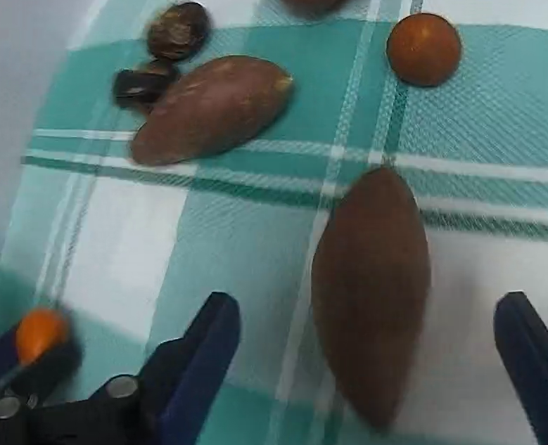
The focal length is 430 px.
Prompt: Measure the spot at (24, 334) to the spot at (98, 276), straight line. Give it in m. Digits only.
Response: 0.05

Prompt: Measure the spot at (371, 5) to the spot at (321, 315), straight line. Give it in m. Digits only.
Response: 0.16

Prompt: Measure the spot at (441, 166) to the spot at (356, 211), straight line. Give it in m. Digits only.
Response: 0.05

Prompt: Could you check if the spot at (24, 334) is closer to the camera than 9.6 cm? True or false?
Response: false

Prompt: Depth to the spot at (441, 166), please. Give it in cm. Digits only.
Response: 16

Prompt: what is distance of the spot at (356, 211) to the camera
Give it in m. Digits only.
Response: 0.13

